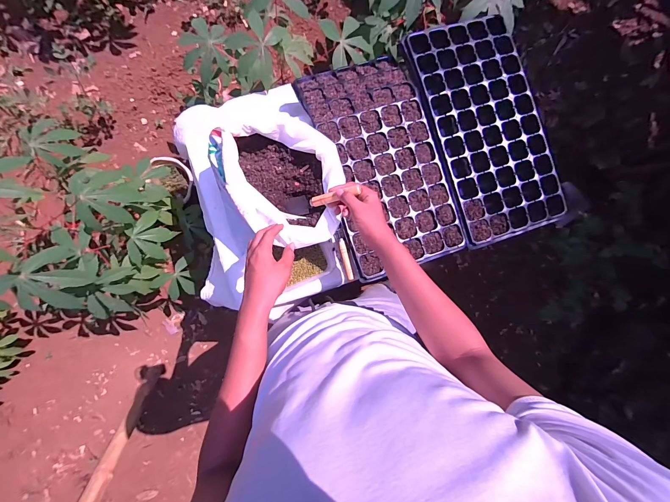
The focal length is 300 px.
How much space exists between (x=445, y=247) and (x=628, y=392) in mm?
1494

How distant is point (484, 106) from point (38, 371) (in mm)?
1893

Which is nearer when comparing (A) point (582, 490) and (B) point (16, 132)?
(A) point (582, 490)

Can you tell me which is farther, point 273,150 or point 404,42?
point 404,42

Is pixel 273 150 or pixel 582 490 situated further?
pixel 273 150

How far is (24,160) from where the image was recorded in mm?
1195

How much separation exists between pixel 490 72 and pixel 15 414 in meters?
2.147

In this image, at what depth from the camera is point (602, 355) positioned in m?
1.443

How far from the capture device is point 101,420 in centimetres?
135.5

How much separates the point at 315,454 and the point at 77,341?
1534 mm

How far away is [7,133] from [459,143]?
1711 mm

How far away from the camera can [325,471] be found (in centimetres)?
21.7

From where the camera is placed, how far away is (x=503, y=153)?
2.381ft

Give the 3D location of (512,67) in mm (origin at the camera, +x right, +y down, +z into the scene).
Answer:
(435, -450, 730)

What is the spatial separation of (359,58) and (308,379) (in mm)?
877

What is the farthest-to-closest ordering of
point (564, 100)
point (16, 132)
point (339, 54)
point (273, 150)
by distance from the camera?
point (564, 100) > point (16, 132) > point (339, 54) > point (273, 150)

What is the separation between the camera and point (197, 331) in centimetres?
137.5

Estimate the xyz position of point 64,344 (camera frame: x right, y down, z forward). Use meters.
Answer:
(-1.146, 0.398, 1.264)

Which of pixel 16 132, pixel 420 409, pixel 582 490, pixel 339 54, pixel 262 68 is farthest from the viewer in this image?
pixel 16 132

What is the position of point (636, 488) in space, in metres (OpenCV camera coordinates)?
(0.183, 0.144, 0.181)

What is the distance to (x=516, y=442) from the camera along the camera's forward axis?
212 mm

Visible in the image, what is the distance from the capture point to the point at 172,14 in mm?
1297

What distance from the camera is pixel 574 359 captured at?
1550mm
